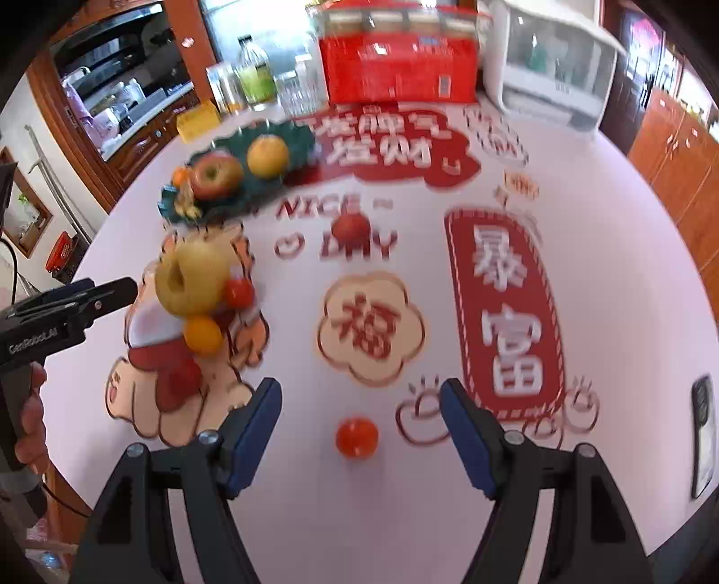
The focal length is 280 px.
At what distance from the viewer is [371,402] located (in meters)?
0.18

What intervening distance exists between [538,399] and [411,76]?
0.52 metres

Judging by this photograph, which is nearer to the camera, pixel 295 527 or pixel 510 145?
pixel 295 527

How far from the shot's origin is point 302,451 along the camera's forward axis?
170mm

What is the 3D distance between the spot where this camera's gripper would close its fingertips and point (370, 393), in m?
0.06

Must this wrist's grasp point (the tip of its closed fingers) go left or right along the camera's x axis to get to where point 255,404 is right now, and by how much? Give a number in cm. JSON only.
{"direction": "left", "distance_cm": 3.9}

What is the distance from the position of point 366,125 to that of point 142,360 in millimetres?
447

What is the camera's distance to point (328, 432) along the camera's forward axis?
175mm

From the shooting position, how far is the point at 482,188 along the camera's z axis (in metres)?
0.28

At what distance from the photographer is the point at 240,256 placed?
0.841 feet

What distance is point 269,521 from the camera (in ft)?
0.48

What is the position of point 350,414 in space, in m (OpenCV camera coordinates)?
(-0.007, 0.073, 0.180)

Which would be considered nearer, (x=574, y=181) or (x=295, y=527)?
(x=295, y=527)

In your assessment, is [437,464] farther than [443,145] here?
No

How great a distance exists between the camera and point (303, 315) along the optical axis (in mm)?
219

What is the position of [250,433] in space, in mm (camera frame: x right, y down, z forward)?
(-35, 40, 77)

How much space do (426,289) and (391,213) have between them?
9.5 cm

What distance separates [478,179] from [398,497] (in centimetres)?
33.4

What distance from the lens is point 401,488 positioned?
0.15 metres

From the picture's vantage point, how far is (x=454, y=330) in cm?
20.1

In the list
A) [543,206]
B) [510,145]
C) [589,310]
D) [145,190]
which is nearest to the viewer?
[589,310]

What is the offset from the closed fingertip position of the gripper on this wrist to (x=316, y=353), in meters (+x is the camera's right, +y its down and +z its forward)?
(-0.034, -0.003, 0.074)

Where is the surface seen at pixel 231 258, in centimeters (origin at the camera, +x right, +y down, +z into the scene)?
(-13.3, -5.2, 25.7)

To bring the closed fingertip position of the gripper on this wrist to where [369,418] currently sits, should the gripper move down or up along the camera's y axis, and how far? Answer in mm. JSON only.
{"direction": "down", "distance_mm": 38}

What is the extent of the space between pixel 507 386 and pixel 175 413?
271 mm

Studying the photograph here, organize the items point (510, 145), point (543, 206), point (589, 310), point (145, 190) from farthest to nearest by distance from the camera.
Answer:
point (145, 190), point (510, 145), point (543, 206), point (589, 310)

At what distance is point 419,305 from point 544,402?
0.13 meters
